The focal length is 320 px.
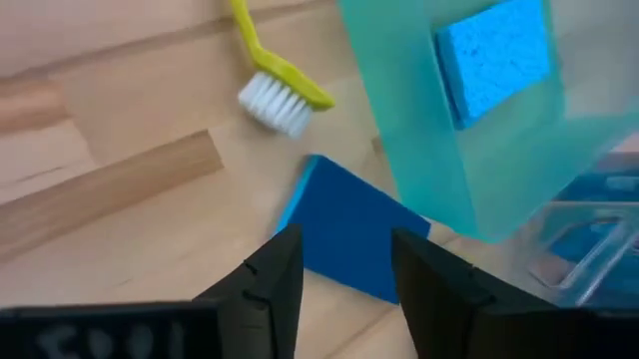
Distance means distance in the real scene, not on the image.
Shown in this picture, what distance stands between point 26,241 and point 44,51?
0.083 metres

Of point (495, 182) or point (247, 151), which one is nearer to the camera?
point (247, 151)

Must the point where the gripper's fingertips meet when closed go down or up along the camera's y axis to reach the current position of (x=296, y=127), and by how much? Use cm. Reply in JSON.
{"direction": "up", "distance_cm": 4.9}

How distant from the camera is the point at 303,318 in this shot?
20.4 cm

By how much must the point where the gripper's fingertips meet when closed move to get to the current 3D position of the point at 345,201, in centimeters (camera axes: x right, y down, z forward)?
(0.5, -0.7, 9.5)

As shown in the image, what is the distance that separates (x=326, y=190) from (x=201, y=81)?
9.3cm

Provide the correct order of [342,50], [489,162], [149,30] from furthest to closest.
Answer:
[489,162] > [342,50] > [149,30]

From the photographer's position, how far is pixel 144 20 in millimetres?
155

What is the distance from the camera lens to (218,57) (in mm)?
172

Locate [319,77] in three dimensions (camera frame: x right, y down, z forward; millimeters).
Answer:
(-2, -66, 201)

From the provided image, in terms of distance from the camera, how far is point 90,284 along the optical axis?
0.150 meters

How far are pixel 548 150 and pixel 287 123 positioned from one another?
255 mm

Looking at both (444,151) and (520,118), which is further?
(520,118)

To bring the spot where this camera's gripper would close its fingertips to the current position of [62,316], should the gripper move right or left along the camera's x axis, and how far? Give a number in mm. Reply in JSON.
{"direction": "left", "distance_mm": 38}

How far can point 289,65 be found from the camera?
16.8 centimetres

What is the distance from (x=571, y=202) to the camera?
31.8 centimetres

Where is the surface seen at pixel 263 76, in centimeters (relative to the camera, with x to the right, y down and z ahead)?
(-3.1, -5.6, 17.0)

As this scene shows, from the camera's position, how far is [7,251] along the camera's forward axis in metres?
0.136

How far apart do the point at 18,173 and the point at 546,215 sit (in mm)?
411

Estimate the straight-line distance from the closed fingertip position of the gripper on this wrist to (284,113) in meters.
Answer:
0.090

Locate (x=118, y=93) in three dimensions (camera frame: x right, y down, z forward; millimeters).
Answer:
(-97, -43, 152)

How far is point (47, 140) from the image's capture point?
14.1 centimetres

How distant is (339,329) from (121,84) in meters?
0.193

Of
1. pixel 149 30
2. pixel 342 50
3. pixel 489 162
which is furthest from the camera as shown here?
pixel 489 162

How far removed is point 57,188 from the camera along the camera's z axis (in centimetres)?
14.3

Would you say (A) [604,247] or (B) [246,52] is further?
(A) [604,247]

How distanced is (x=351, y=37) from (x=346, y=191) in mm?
100
